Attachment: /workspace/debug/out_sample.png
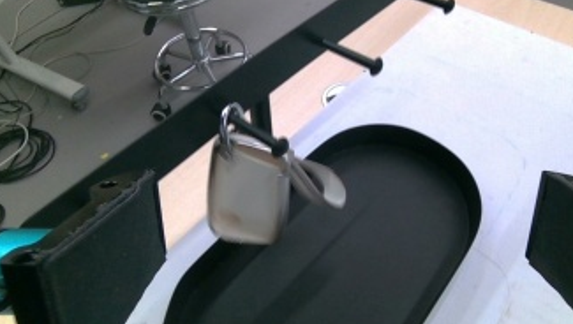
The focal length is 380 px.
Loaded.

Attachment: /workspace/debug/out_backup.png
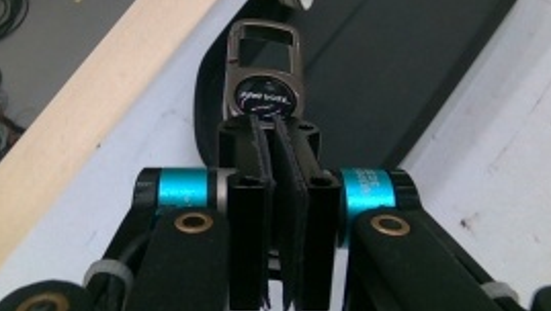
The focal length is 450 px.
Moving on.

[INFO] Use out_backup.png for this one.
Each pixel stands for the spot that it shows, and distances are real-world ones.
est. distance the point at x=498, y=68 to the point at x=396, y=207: 27.5 centimetres
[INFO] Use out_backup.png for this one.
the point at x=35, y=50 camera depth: 117.2 centimetres
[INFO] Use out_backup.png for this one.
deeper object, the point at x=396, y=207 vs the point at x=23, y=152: the point at x=23, y=152
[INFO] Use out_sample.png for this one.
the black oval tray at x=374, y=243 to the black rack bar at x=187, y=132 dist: 20.8 centimetres
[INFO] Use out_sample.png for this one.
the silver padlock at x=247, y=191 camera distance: 19.5 centimetres
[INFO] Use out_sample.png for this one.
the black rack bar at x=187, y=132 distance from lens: 16.7 centimetres
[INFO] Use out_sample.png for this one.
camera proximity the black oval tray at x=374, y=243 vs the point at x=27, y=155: the black oval tray at x=374, y=243
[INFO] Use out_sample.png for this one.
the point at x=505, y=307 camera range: 28.1 centimetres
